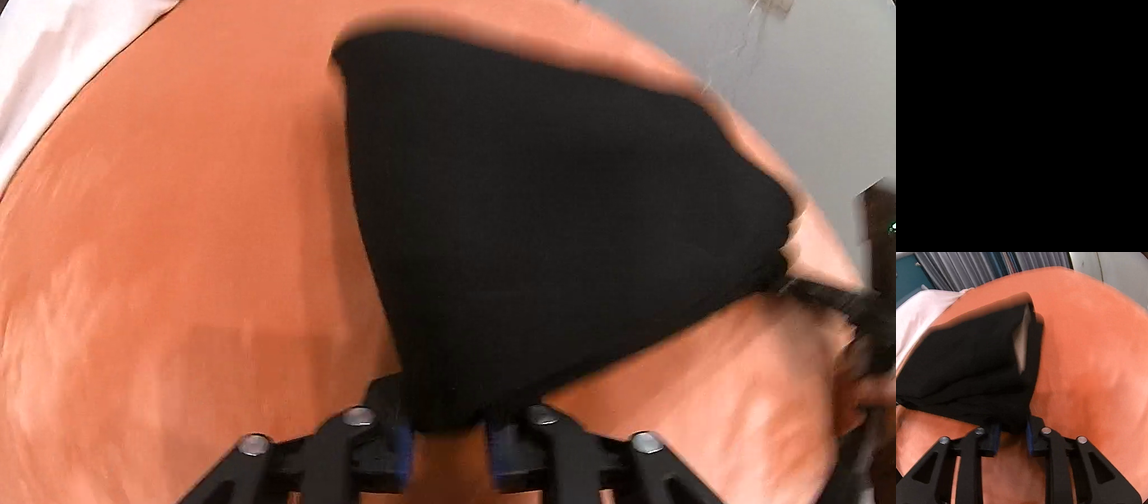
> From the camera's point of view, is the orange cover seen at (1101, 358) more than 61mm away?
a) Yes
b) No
a
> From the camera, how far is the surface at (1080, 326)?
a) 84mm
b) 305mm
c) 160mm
c
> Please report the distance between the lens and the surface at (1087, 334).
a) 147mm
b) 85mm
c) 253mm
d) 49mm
a
